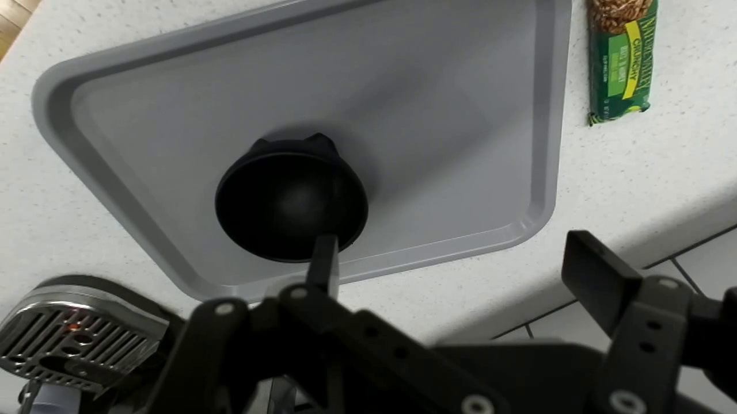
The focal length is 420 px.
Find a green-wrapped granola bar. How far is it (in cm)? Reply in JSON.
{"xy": [623, 18], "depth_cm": 30.3}
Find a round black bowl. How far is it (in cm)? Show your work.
Position in the image: (290, 197)
Endpoints: (216, 207), (365, 192)
Size in pixels = √((365 - 216)² + (207 - 192)²) = 150 px
True size ≈ 11.8 cm
Depth = focal length × true size / size in pixels = 420 × 11.8 / 150 = 33.0 cm
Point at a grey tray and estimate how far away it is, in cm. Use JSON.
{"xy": [423, 79], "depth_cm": 34.4}
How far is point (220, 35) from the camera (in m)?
0.296
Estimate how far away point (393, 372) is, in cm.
7.8
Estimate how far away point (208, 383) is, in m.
0.082
